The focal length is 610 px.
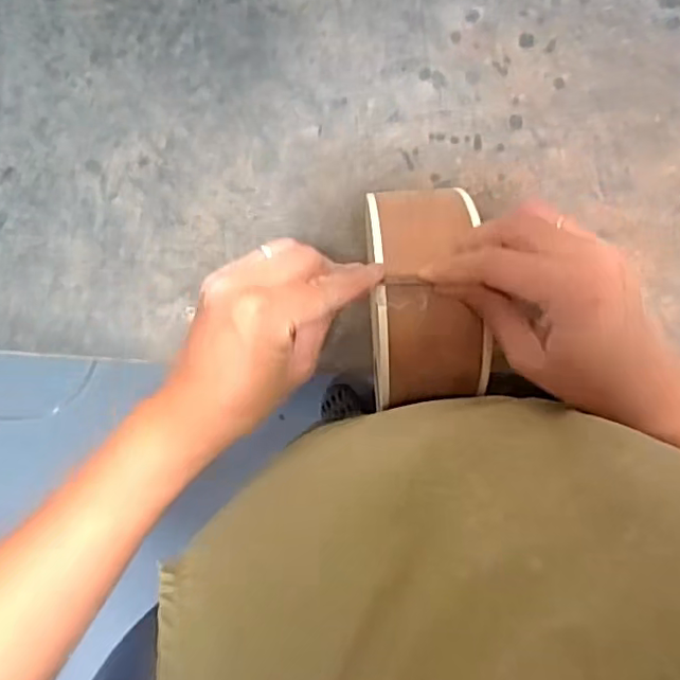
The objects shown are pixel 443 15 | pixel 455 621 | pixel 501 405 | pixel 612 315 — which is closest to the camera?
pixel 455 621

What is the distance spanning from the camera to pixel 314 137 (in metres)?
0.542

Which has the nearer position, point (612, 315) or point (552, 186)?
point (612, 315)

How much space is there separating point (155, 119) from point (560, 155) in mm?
368

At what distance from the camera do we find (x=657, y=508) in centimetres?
23.2

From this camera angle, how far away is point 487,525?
24.2cm

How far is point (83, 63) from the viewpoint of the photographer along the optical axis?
53.3 cm

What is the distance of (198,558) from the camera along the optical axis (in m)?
0.237

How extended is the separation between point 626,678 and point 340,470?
0.137m

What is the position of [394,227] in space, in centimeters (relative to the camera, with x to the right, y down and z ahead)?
(3.5, -7.6, 39.8)

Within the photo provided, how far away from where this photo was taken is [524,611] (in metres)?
0.203

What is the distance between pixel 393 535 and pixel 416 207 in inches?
9.38

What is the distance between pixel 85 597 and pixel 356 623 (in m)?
0.194

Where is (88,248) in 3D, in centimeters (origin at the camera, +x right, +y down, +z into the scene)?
(-23.6, -8.7, 55.0)

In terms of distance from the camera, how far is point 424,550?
0.234 meters

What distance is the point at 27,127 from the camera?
0.542 m

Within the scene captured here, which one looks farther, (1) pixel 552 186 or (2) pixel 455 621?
(1) pixel 552 186

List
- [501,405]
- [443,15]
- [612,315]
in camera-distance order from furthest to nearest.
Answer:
[443,15]
[501,405]
[612,315]

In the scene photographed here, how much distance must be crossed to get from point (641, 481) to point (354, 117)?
39.7 centimetres

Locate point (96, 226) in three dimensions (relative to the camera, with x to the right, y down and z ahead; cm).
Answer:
(-22.8, -10.8, 54.8)

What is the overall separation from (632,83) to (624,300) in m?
0.320

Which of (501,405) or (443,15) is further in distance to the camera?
(443,15)

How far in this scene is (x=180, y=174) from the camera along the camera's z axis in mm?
544
